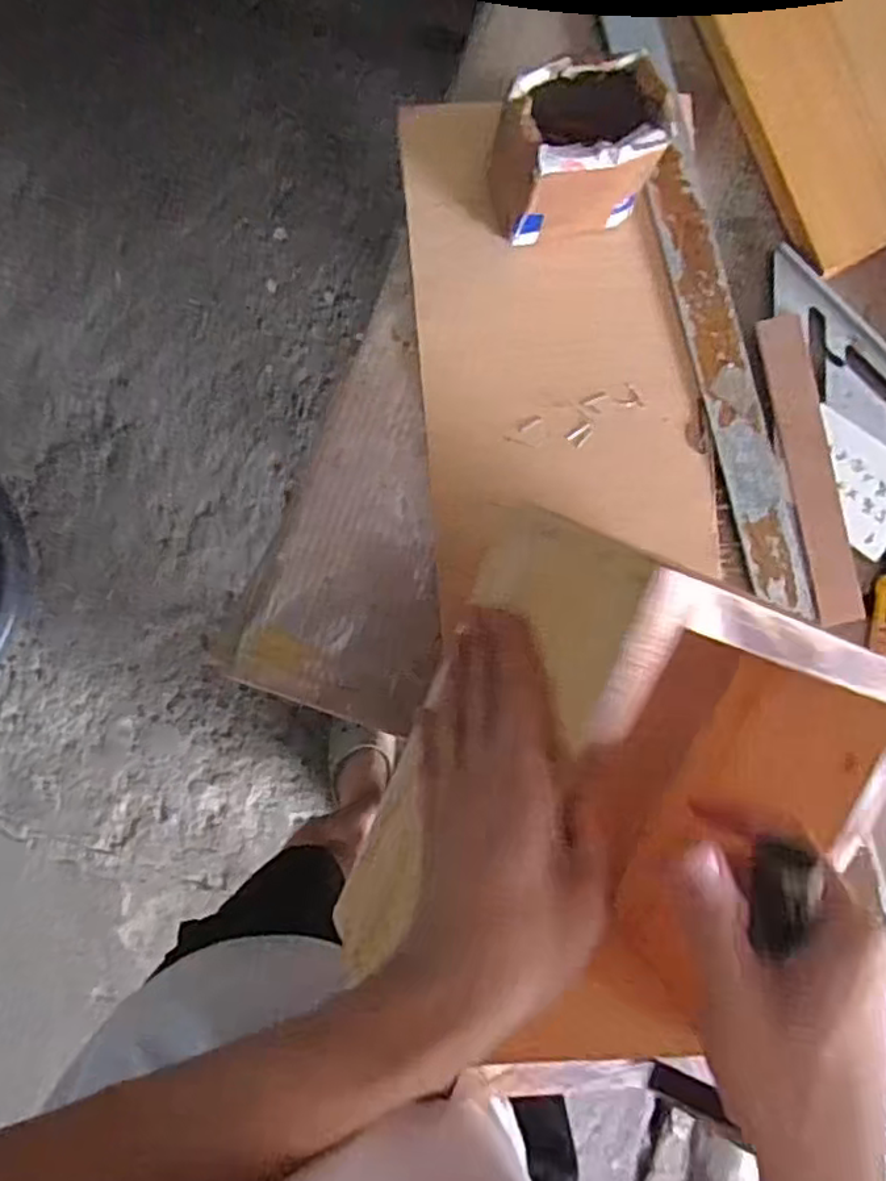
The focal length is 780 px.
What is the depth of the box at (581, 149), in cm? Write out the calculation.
Edges: (566, 56), (566, 236)
Physical span ≈ 11.0 cm
Span in the image = 236 - 56 = 180 px
Distance = focal length * physical span / span in the image = 780 * 11.0 / 180 = 47.7 cm
